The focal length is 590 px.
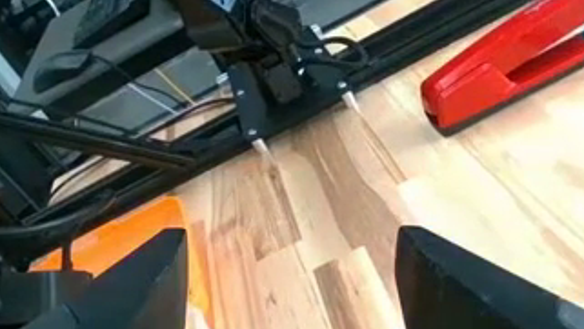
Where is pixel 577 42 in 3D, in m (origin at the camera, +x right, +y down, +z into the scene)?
(0.237, -0.102, 0.508)

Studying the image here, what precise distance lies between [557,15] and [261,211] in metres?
0.298

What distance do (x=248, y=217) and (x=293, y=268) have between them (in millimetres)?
96

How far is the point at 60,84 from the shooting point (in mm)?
933

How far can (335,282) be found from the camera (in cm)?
43.8

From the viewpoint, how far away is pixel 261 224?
0.531 meters

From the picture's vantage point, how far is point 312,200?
20.61 inches

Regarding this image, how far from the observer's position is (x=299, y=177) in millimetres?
561

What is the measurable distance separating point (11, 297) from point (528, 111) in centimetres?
40.7

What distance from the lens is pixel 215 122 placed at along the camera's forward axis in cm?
68.3

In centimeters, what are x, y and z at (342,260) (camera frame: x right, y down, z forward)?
(3.7, 7.3, 45.4)

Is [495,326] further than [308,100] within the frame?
No

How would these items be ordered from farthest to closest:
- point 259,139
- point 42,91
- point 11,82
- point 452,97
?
1. point 11,82
2. point 42,91
3. point 259,139
4. point 452,97

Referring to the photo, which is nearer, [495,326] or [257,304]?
[495,326]

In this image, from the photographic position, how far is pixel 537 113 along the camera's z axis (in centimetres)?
48.6

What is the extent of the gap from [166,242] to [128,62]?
89.7 centimetres

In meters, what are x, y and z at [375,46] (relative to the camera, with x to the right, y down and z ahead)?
(0.092, -0.133, 0.668)

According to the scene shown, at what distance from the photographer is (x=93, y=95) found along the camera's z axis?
947 millimetres

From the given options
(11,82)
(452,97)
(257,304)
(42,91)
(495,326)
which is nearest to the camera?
(495,326)

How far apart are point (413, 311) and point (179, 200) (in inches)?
20.95

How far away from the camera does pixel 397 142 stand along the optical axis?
0.537 m

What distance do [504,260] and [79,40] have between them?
0.866 m

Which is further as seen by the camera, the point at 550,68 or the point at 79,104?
the point at 79,104
